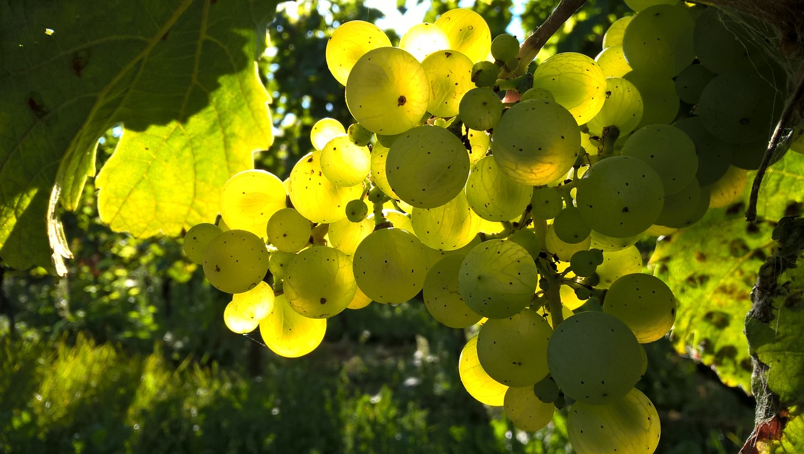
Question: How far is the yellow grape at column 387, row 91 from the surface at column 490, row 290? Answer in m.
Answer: 0.038 metres

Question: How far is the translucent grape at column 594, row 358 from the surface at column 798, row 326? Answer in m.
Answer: 0.055 metres

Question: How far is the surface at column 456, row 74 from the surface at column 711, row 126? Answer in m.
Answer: 0.049 metres

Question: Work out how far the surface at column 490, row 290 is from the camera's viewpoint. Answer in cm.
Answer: 12.9 centimetres

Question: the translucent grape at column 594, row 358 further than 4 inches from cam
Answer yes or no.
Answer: Yes

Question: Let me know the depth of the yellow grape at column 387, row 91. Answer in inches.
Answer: 5.4 inches

